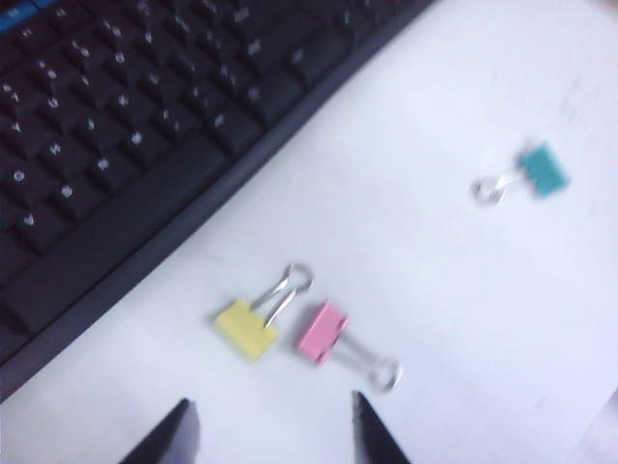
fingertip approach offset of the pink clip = 0.085 meters
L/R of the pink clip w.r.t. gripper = right
